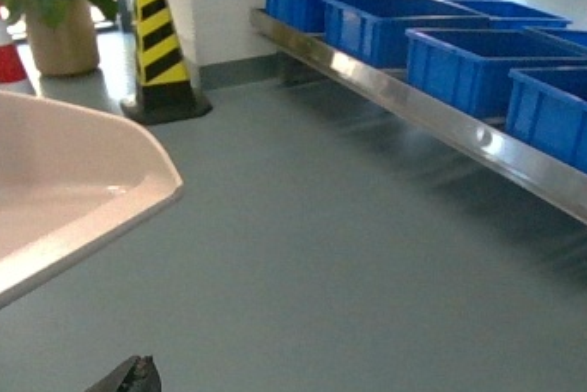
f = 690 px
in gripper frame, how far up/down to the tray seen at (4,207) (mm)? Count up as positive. -77
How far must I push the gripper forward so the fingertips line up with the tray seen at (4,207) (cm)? 19.5
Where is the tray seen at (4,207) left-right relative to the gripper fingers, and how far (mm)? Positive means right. -181
